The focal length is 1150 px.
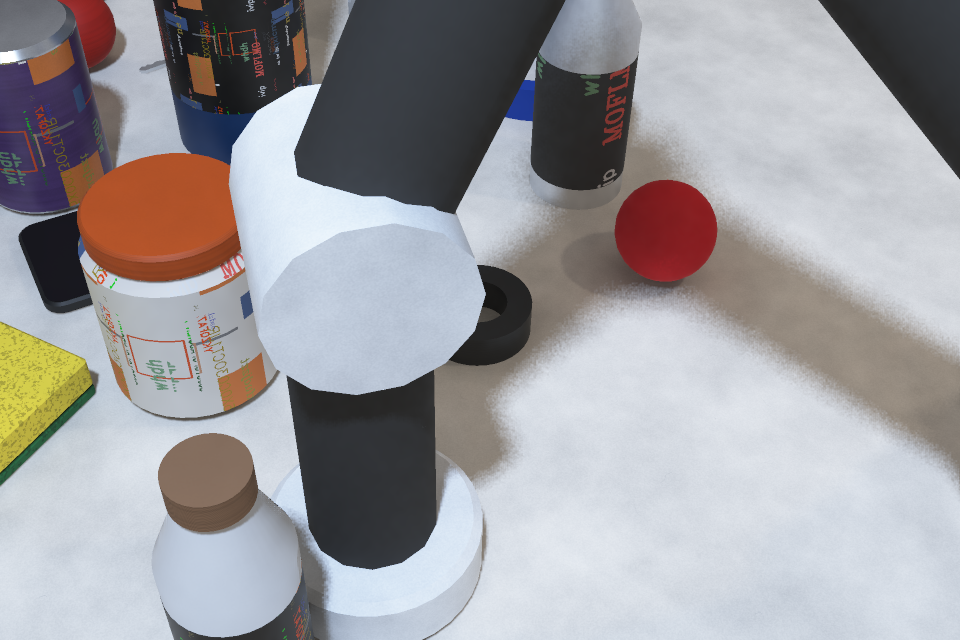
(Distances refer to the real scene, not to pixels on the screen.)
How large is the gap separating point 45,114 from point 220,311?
0.199 m

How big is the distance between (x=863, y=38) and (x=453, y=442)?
0.311 m

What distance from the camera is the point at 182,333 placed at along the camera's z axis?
0.528 metres

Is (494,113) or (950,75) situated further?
(494,113)

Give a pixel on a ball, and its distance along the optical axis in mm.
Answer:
(665, 230), 615 mm

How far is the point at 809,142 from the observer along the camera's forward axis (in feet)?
2.473

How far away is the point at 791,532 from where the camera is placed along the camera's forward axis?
1.748 feet

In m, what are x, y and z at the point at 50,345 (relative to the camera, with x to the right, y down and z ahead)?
(-0.215, 0.013, 0.575)

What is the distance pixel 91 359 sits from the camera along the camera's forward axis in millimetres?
604

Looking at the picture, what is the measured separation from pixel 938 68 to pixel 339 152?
0.168 metres

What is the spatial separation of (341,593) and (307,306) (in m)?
0.165

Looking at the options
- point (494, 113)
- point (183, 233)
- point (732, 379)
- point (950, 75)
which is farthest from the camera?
point (732, 379)

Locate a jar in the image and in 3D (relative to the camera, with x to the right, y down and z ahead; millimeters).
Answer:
(172, 285), at (-137, -15, 512)

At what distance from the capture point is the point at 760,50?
2.738 ft

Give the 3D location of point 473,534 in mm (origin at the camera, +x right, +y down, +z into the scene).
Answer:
(-3, 91, 488)

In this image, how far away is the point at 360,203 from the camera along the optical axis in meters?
0.341

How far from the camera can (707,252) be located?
628mm

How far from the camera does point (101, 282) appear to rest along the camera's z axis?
0.517 m

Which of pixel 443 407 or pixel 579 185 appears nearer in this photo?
pixel 443 407
